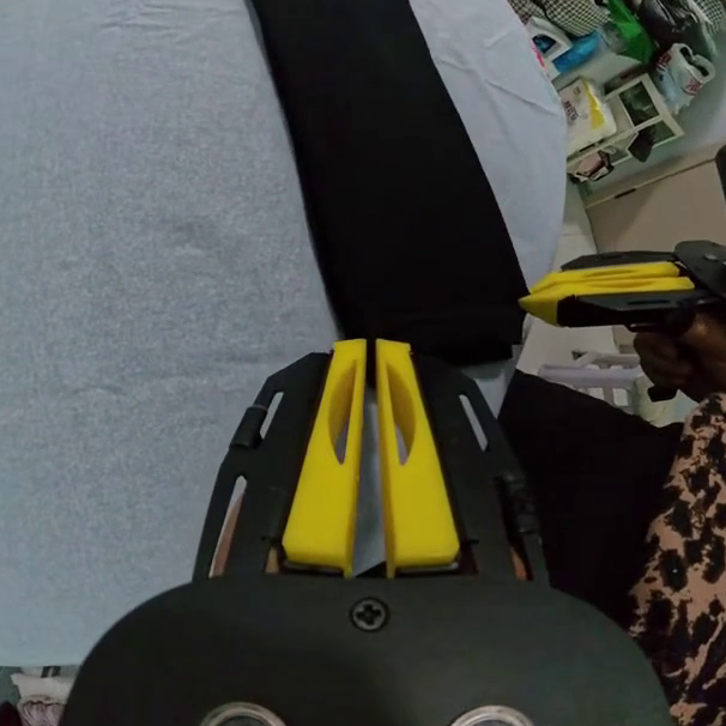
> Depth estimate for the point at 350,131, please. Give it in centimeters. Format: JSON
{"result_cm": 20.7}
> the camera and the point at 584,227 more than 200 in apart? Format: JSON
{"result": false}
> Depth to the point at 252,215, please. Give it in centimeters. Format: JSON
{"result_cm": 18.1}
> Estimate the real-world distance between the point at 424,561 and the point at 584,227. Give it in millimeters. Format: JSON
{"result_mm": 2419}
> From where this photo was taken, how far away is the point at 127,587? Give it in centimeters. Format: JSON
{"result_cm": 14.1}
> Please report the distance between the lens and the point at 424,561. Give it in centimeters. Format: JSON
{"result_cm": 6.2}
